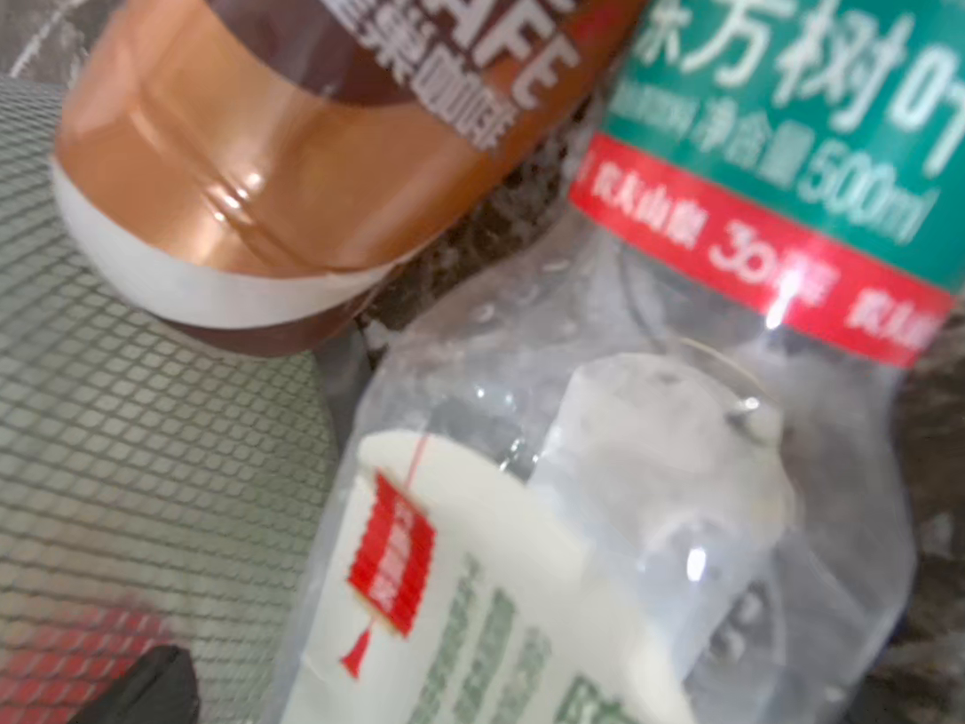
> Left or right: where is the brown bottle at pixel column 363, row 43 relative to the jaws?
Left
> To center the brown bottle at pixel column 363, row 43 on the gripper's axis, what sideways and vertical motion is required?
Left 1.3 cm; up 8.6 cm
